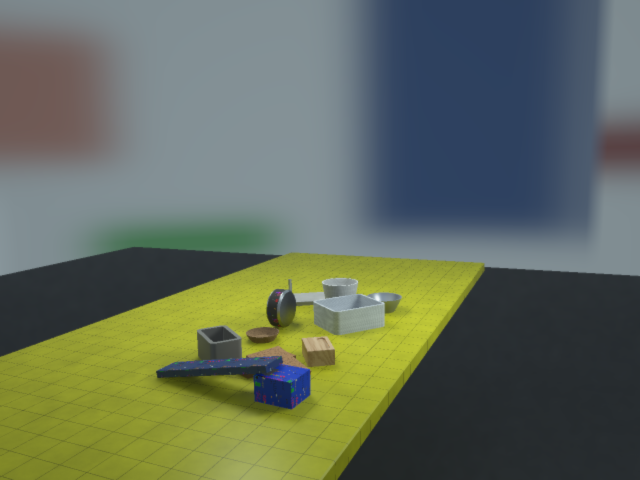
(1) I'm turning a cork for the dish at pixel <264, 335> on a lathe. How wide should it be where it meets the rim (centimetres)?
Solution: 6.8 cm
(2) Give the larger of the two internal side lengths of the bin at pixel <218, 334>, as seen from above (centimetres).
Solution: 8.6 cm
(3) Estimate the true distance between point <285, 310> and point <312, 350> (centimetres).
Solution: 23.9 cm
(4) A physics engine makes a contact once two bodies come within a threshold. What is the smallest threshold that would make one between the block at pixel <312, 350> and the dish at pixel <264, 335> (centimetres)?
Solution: 8.6 cm
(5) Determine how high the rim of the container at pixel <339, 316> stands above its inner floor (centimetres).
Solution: 4.8 cm
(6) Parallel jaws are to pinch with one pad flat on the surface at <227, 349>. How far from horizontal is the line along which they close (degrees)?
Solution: 0 degrees
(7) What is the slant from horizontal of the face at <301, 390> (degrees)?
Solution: 90 degrees
